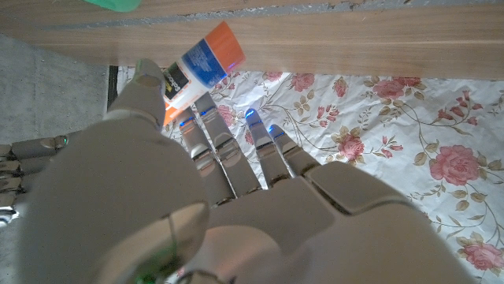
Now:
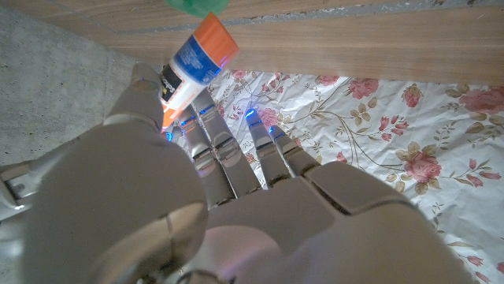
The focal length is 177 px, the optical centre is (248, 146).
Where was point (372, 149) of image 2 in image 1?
[313, 135]
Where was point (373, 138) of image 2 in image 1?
[313, 125]
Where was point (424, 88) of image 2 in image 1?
[348, 80]
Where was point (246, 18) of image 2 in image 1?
[181, 15]
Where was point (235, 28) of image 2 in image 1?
[172, 24]
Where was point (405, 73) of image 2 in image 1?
[334, 68]
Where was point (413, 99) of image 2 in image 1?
[341, 90]
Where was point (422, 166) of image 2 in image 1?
[351, 145]
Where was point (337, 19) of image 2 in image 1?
[261, 18]
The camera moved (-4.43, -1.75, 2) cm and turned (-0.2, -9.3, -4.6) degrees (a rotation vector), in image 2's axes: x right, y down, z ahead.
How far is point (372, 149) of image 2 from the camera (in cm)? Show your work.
Same point in image 1: (313, 135)
Lens distortion: small
Corrected for the turn = (313, 135) rotated by (0.2, 9.3, 4.6) degrees = (349, 140)
Disparity in x = 349 - 372 = -23 px
Pixels from centre = 349 - 248 = 101 px
Depth = (focal length * move right - pixels from centre * move ahead) / disparity = (177 * (-4.43) - 101 * 2) / (-23) = (-784.11 - 202) / (-23) = -986.11 / (-23) = 42.9 cm
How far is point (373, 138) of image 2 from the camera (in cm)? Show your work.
Same point in image 1: (313, 125)
Lens distortion: small
Corrected for the turn = (313, 125) rotated by (0.2, 9.3, 4.6) degrees = (350, 130)
Disparity in x = 350 - 373 = -23 px
Pixels from centre = 350 - 248 = 102 px
Depth = (focal length * move right - pixels from centre * move ahead) / disparity = (177 * (-4.43) - 102 * 2) / (-23) = (-784.11 - 204) / (-23) = -988.11 / (-23) = 43.0 cm
